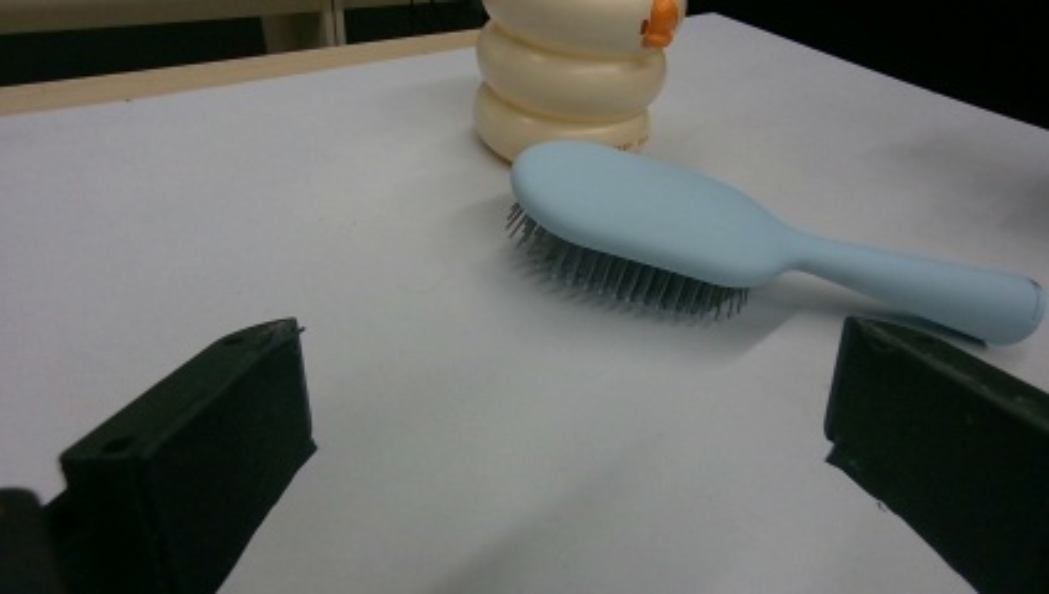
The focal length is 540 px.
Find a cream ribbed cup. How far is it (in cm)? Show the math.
Location: (570, 75)
Opposite edges: (483, 80), (664, 80)
Size in pixels = 664 − 483 = 181 px
Actual size ≈ 9.3 cm
Depth = focal length × actual size ÷ size in pixels = 540 × 9.3 ÷ 181 = 27.7 cm
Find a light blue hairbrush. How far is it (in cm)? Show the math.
Location: (693, 228)
Opposite edges: (515, 197), (1029, 331)
Size in pixels = √((1029 − 515)² + (331 − 197)²) = 531 px
Actual size ≈ 22.2 cm
Depth = focal length × actual size ÷ size in pixels = 540 × 22.2 ÷ 531 = 22.6 cm
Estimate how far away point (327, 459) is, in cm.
16.1
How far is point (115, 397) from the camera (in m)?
0.166
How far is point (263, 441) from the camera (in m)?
0.077
